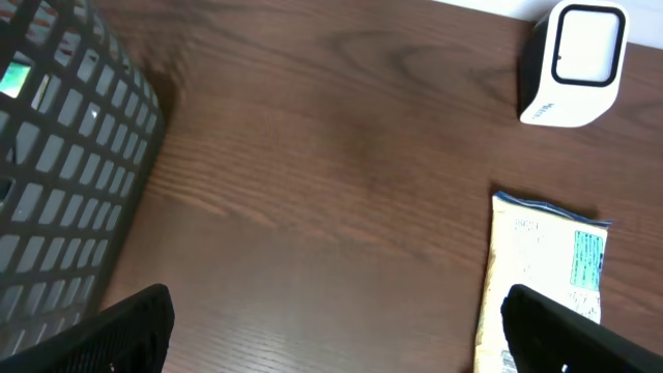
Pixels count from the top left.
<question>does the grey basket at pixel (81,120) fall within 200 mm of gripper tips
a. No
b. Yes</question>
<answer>a</answer>
